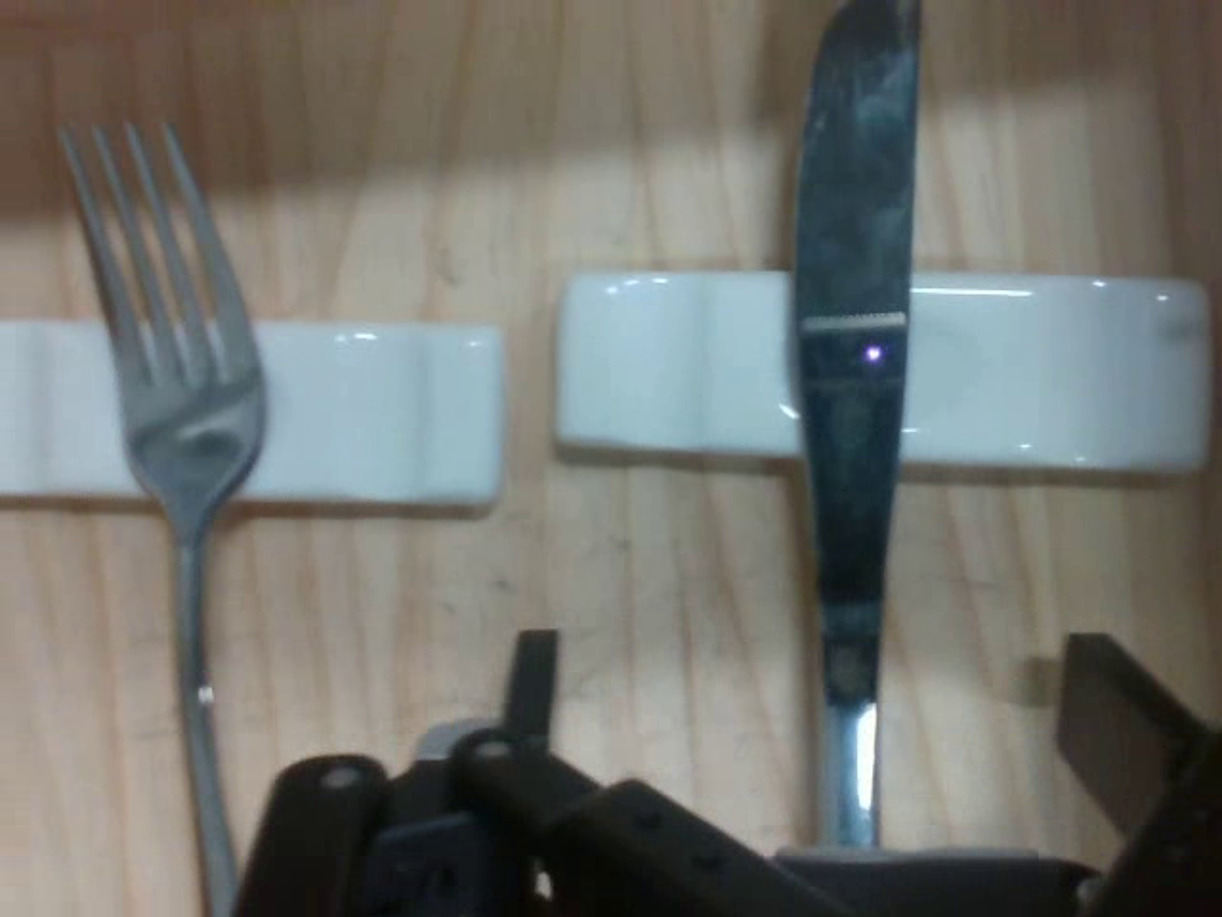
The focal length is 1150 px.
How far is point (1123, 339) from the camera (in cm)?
21.3
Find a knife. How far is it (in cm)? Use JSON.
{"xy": [852, 363], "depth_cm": 21.3}
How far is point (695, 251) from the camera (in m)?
0.225
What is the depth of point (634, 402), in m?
0.221
